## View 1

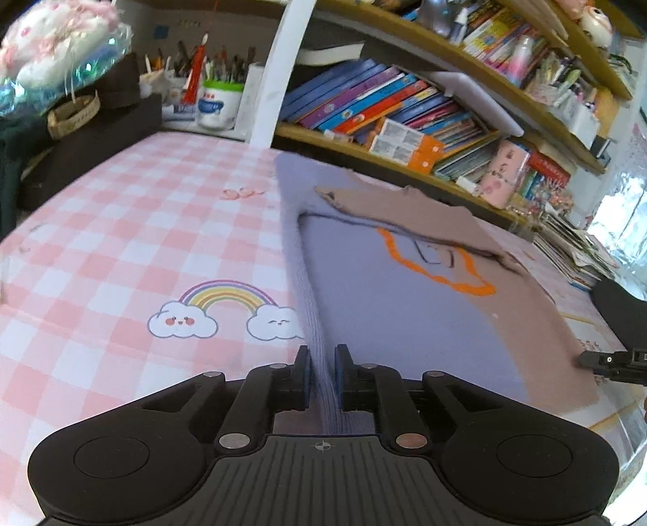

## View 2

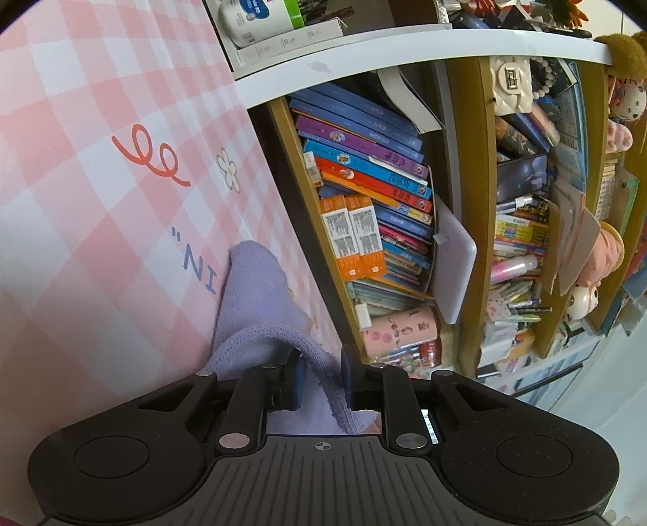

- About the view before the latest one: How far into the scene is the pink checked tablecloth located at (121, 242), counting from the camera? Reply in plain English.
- The pink checked tablecloth located at (121, 242) is at a depth of 0.202 metres.
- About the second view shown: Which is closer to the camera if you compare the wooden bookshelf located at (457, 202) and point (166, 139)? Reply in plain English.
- Between point (166, 139) and the wooden bookshelf located at (457, 202), the nearer to the camera turns out to be point (166, 139).
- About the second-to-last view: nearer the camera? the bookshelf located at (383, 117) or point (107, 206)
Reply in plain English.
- Weighing the bookshelf located at (383, 117) against point (107, 206) for camera distance, the nearer is point (107, 206).
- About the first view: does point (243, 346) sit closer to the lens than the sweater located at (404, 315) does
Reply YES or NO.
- YES
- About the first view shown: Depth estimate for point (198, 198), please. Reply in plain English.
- The range from the camera to point (198, 198) is 0.292 metres.
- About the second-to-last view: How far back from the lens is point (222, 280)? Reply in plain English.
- Relative to the camera, point (222, 280) sits at a depth of 0.208 metres.
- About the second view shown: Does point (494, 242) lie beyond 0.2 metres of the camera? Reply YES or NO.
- YES
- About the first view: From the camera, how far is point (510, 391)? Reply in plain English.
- The z-distance from the camera to point (510, 391) is 0.187 metres.
